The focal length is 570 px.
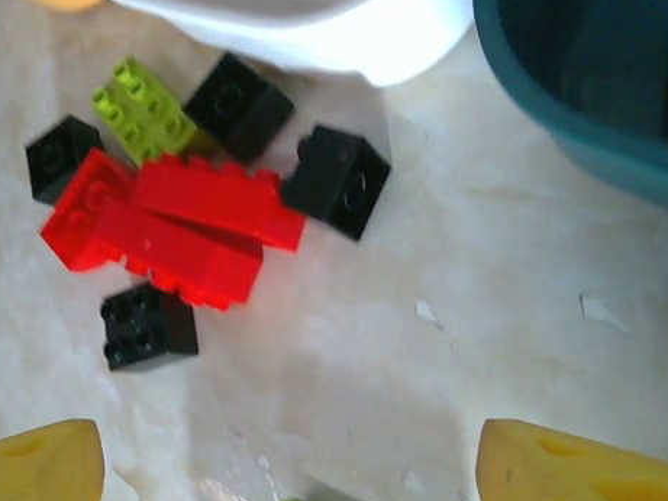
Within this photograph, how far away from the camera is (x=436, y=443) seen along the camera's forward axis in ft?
0.613

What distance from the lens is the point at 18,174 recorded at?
0.302 metres

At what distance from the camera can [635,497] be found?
7.5 cm

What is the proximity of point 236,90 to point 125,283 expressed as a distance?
0.101 m

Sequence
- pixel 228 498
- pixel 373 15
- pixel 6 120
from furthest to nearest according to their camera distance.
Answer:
pixel 6 120, pixel 228 498, pixel 373 15

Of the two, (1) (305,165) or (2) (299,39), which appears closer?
(2) (299,39)

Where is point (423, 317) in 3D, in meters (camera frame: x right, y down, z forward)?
(0.030, 0.023, 0.197)

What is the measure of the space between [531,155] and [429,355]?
7.5 centimetres

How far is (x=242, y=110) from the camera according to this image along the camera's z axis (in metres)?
0.218

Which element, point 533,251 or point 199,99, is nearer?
point 533,251

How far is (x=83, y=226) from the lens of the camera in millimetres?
244

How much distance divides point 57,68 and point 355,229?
0.215 m

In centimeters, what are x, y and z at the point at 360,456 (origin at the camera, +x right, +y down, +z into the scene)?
(0.9, 7.0, 19.6)

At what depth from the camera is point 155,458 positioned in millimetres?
227

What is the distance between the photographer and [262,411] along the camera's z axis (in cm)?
21.3

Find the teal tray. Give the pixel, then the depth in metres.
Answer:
(548, 54), 0.184 metres

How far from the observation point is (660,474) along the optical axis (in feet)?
0.247

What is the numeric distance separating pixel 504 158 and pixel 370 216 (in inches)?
1.99
